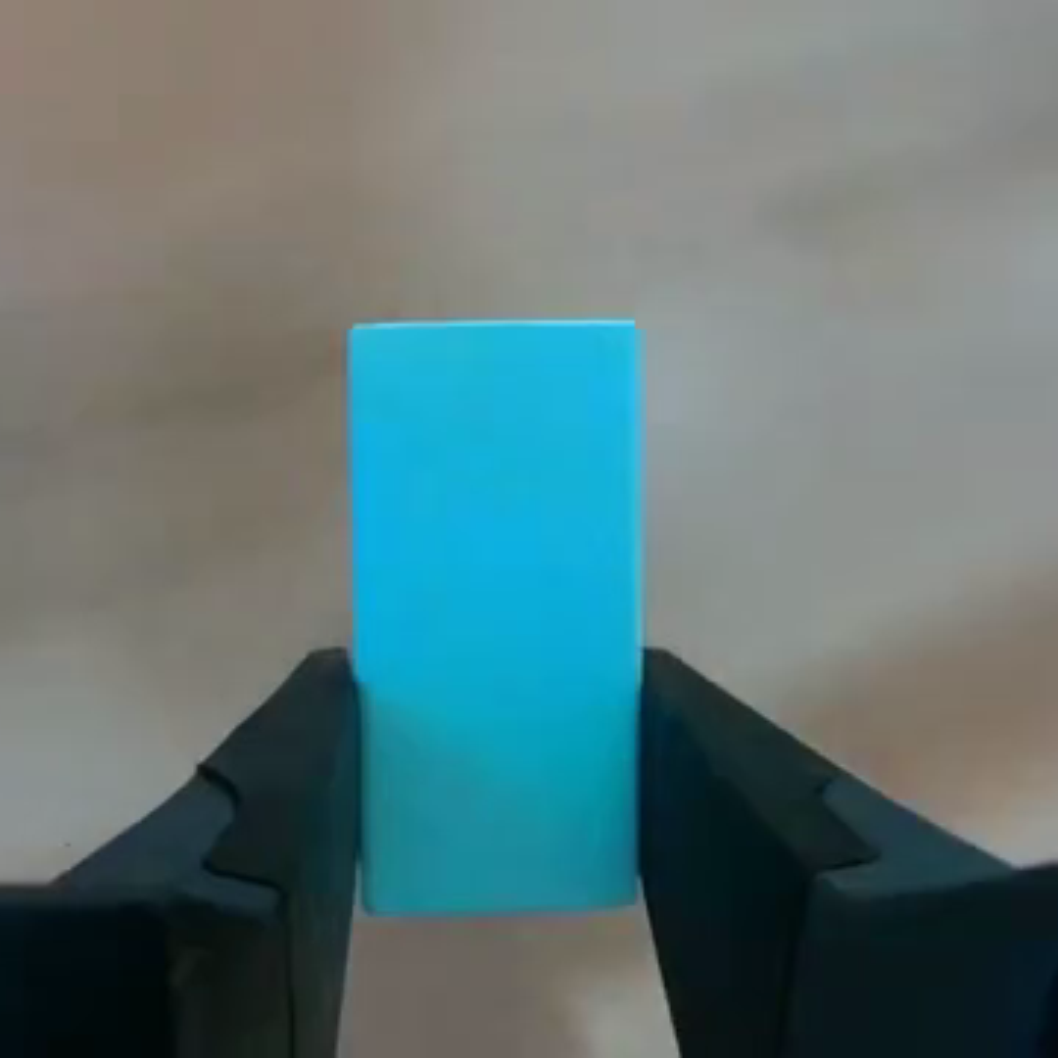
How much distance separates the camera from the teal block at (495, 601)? 91 millimeters
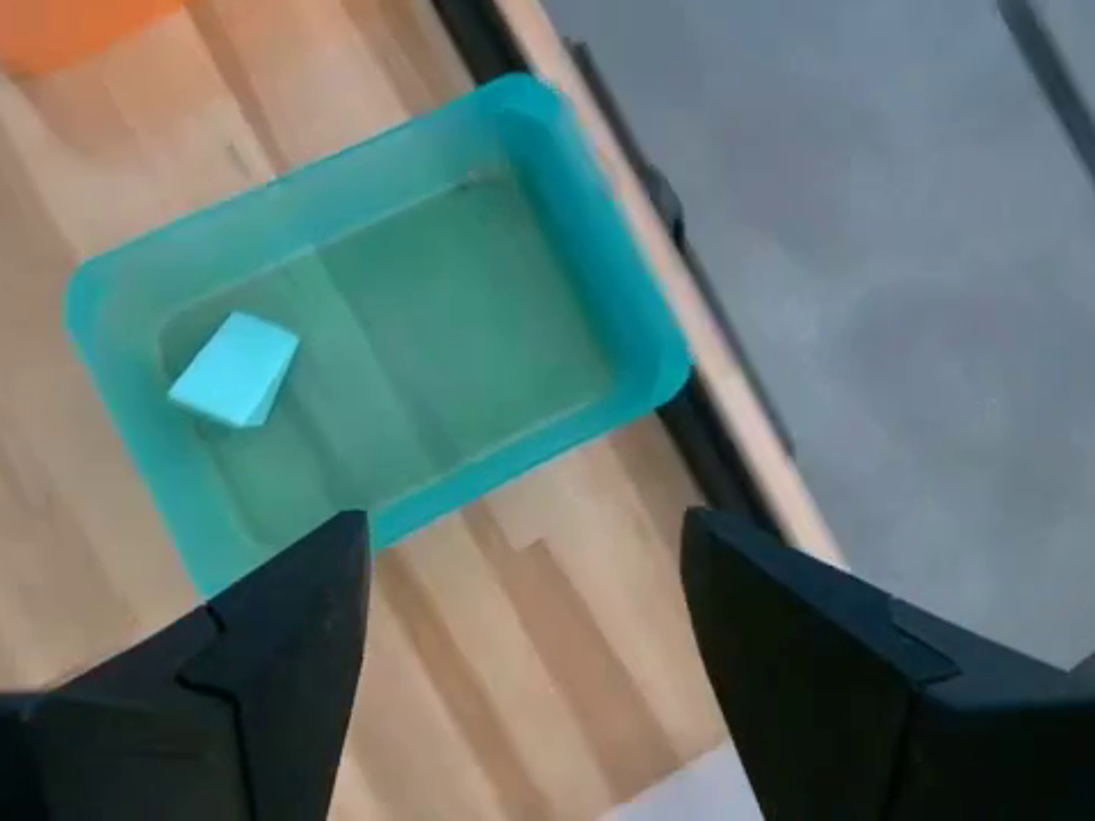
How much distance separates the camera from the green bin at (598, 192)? 270 millimeters
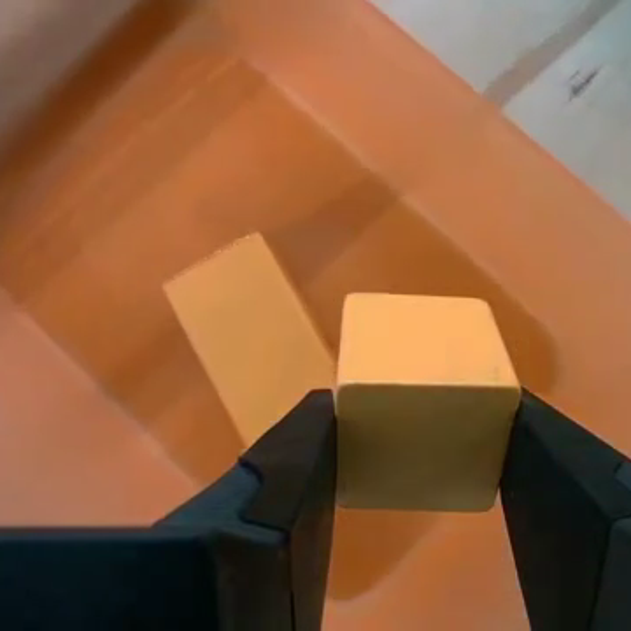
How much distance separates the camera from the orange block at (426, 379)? 90 millimeters
